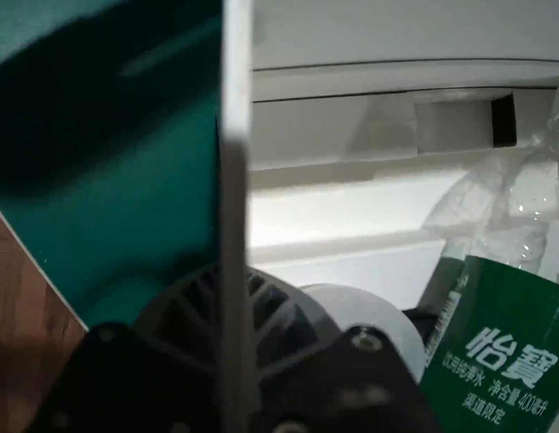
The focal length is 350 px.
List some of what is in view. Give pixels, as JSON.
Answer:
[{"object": "wall", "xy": [235, 116]}, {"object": "green label", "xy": [515, 361]}]

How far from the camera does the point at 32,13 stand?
0.127 meters

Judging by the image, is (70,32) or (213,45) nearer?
(70,32)

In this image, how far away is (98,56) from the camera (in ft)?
0.465

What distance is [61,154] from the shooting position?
14.2 centimetres

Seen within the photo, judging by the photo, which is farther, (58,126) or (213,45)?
(213,45)

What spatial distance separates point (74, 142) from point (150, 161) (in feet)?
0.118

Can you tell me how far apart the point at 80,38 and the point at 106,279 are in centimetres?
11.5

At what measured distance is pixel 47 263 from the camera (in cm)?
14.5

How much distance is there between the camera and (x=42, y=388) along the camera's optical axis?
32.66 inches

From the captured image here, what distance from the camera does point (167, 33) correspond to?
152mm

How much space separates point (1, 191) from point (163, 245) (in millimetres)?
78

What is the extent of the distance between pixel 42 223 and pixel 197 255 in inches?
2.92

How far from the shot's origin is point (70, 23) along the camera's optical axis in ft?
0.441

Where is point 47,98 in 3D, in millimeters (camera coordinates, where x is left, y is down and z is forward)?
(104, -52, 136)

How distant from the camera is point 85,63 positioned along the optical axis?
0.140m

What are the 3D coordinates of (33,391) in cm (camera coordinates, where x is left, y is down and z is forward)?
(64.3, 48.8, 82.1)
